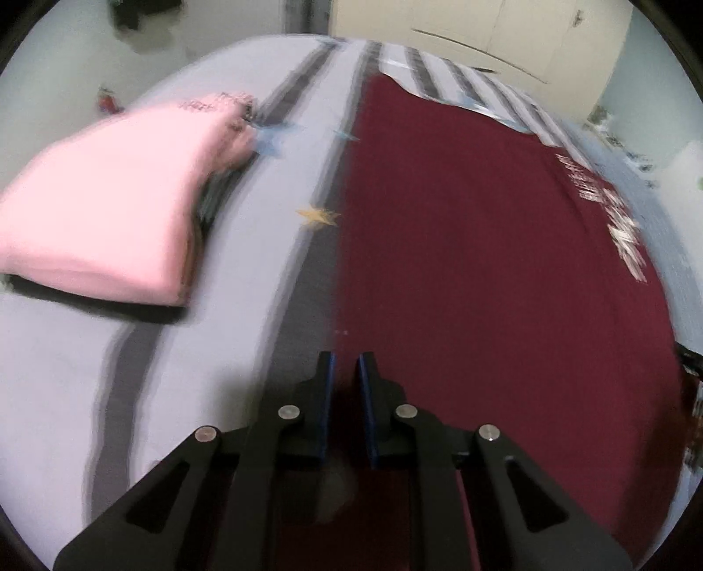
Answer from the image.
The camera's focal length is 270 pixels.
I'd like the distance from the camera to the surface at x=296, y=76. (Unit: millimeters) Approximately 312 mm.
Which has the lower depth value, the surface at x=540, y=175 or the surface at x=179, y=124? Should be the surface at x=179, y=124.
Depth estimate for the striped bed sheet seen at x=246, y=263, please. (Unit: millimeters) 154 mm, roughly.
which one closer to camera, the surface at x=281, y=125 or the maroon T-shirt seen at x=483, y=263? It looks like the maroon T-shirt seen at x=483, y=263 is nearer.
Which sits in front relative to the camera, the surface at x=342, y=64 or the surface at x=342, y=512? the surface at x=342, y=512
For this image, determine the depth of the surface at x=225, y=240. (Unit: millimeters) Maybe 160 mm.
